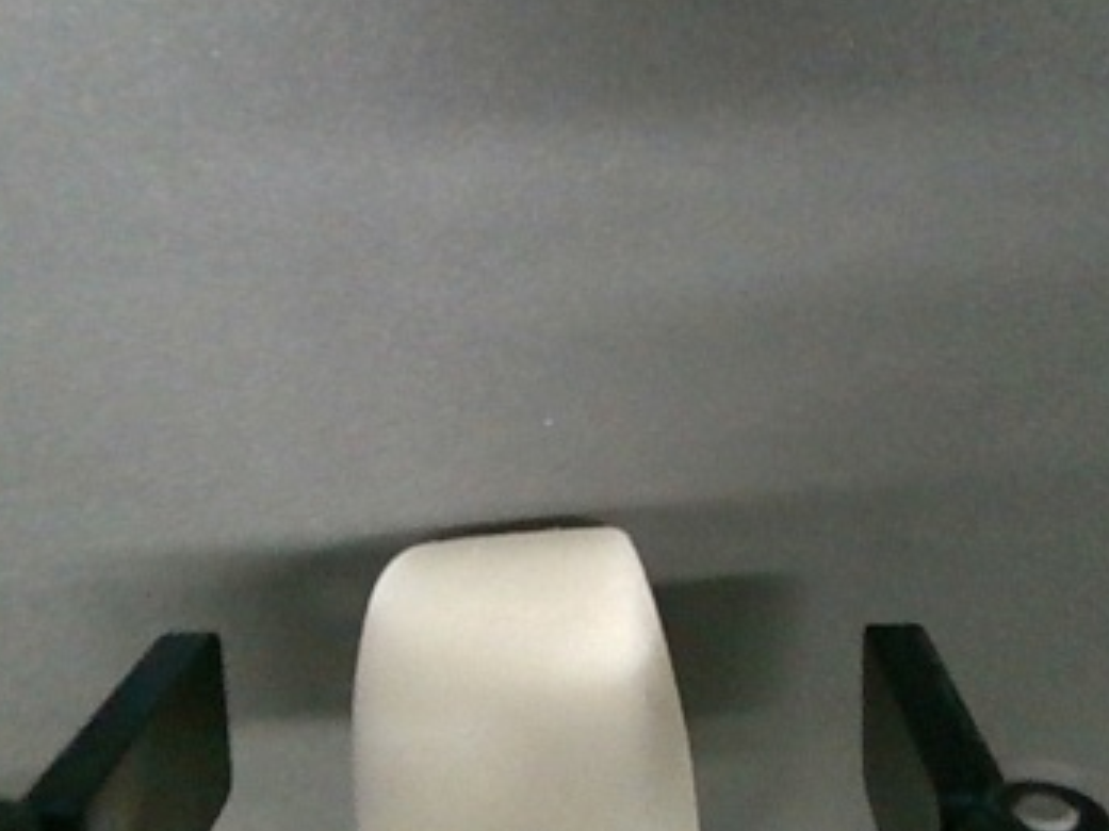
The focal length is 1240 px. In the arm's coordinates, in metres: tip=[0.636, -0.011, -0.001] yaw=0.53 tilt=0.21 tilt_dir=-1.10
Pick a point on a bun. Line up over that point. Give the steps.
Bun: at (528, 771)
Spot straight below the gripper: (549, 721)
Gap right in the image ≈ 0.000 m
Gap up in the image ≈ 0.018 m (measured parallel to the ground, though from here the point appears below the landing spot)
Image right, in the arm's axes = (cos(yaw), sin(yaw)) = (cos(0.53), sin(0.53)) = (0.863, 0.506)
Image up, in the arm's axes = (-sin(yaw), cos(yaw)) = (-0.506, 0.863)
Move = gap right · image right + gap up · image up = 0.000 · (0.863, 0.506) + 0.018 · (-0.506, 0.863) = (-0.009, 0.016) m
Target = tip + move = (0.636, -0.011) + (-0.009, 0.016) = (0.627, 0.005) m
Length of the move = √((-0.009)² + 0.016²) = 0.018 m
Lined up before the move (within 0.02 m)? 0.018 < 0.02, so yes
